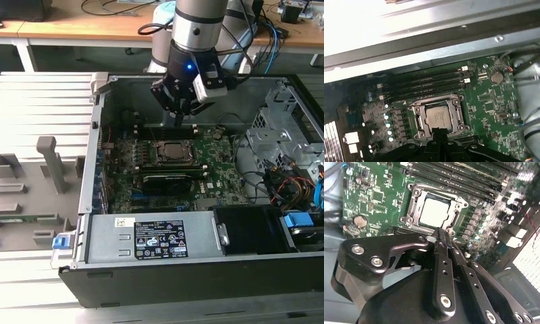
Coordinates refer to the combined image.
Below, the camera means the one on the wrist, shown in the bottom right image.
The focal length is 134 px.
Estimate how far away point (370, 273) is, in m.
0.065
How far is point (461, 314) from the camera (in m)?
0.067
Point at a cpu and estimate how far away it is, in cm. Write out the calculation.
Position in the image: (435, 212)
Edges: (422, 209), (447, 217)
Apparent span = √((447 − 422)² + (217 − 209)²) = 26 px
Real span ≈ 4.4 cm
Depth = focal length × real span / apparent span = 134 × 4.4 / 26 = 22.7 cm
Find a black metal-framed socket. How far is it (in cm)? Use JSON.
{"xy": [412, 205], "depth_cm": 21.5}
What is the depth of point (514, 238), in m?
0.232
